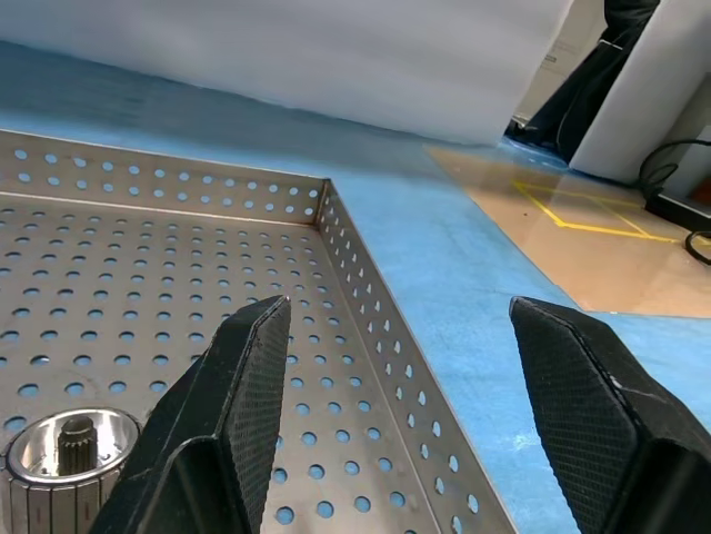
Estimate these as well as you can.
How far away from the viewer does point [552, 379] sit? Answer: Around 84 mm
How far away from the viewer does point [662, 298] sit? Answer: Around 418 mm
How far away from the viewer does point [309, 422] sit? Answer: Around 188 mm
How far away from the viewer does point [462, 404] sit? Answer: Around 224 mm
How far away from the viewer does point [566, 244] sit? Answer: Around 468 mm
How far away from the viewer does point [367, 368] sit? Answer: Around 224 mm
